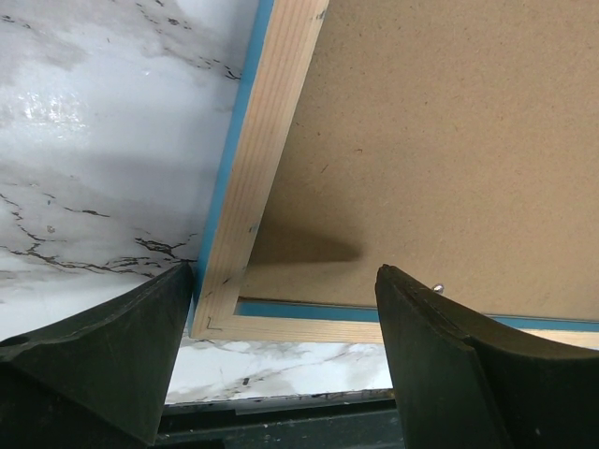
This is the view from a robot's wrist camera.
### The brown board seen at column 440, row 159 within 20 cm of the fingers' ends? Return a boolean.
True

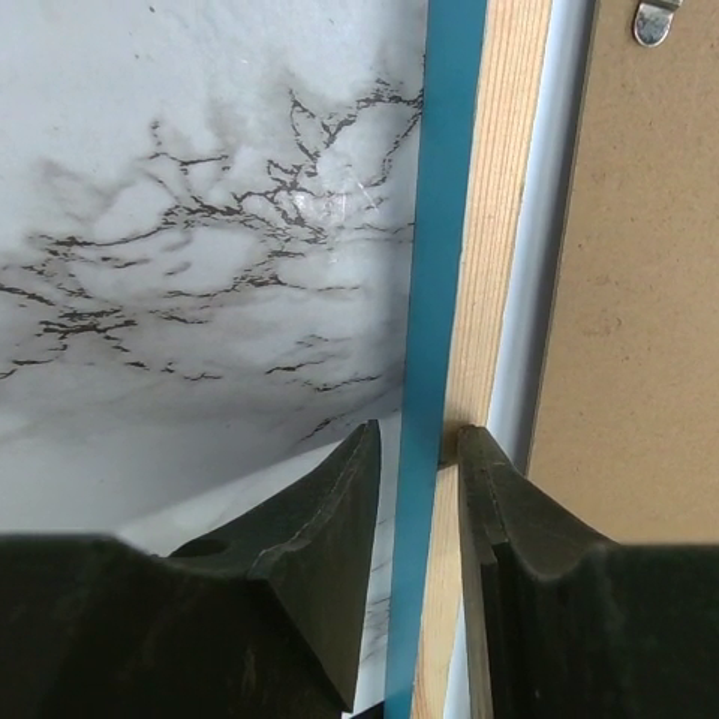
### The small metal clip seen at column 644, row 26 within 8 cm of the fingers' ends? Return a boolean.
False

